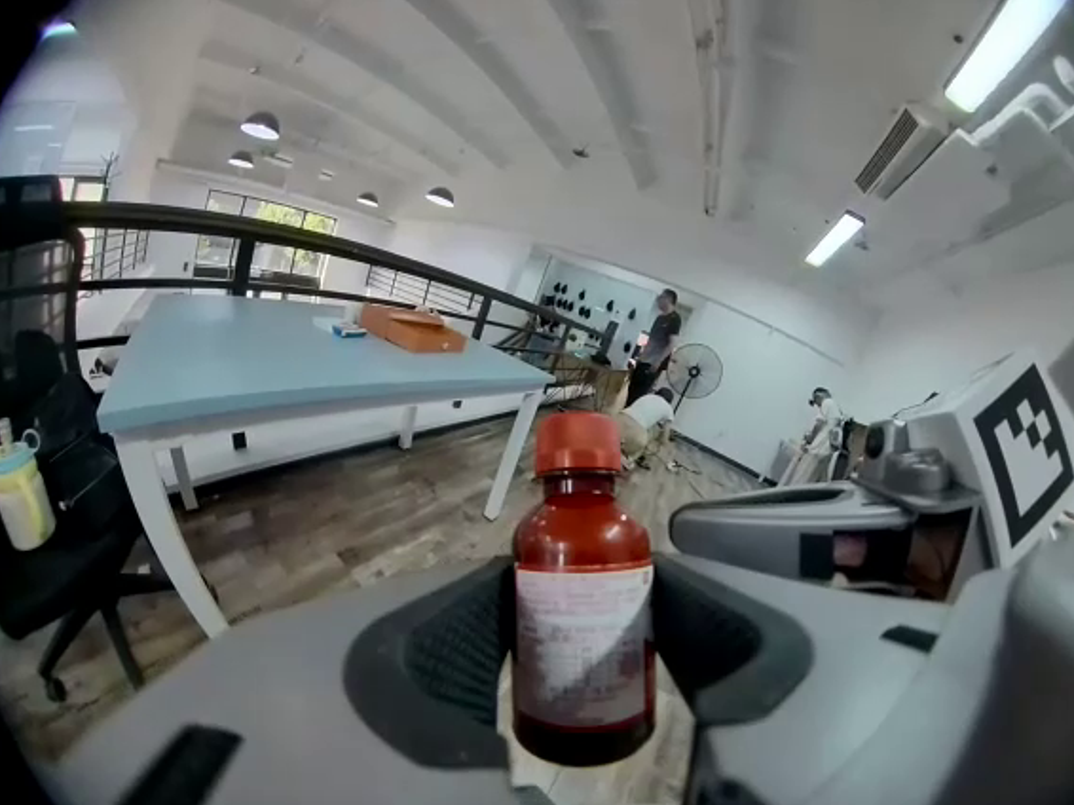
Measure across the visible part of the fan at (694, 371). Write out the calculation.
True size ≈ 81.9 cm
Edge pixels: (689, 344), (700, 398)
Size in the image = √((700 - 689)² + (398 - 344)²) = 55 px
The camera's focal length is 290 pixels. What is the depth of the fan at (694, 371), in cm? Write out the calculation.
Distance from the camera = focal length · true size / size in the image = 290 · 81.9 / 55 = 431.8 cm
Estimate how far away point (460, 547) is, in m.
1.09
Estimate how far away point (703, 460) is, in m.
3.77
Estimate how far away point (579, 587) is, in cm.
7.2
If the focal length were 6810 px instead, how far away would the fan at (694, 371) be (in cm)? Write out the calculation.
Distance from the camera = focal length · true size / size in the image = 6810 · 81.9 / 55 = 10140.7 cm
